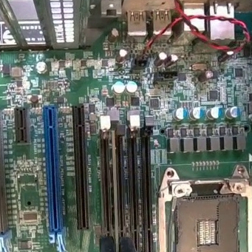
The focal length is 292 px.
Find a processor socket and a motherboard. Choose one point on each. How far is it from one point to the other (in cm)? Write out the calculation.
Processor socket: at (204, 233), depth ≈ 22.6 cm
Motherboard: at (27, 81), depth ≈ 21.4 cm
Offset in the image plane ≈ 17.7 cm
Depth offset = 22.6 − 21.4 = 1.2 cm
Total distance = √(offset in the image plane² + depth offset²) = √(17.7² + 1.2²) = 17.7 cm
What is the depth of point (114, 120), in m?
0.211
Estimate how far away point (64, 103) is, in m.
0.216
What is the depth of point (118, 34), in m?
0.215
